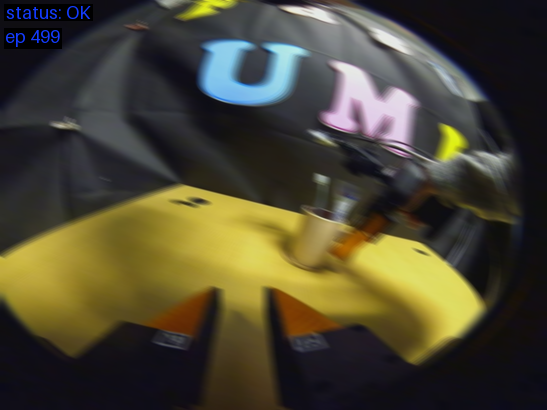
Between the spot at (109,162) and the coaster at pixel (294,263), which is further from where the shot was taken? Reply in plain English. The spot at (109,162) is further away.
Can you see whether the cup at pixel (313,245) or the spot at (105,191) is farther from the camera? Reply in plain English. The spot at (105,191) is further away.
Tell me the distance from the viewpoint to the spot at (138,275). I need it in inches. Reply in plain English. Depth: 6.9 in.
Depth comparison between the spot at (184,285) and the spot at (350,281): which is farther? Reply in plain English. The spot at (350,281) is the farther one.
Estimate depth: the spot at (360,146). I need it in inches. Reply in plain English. 20.2 in, roughly.
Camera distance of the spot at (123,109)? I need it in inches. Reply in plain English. 15.6 in or so.
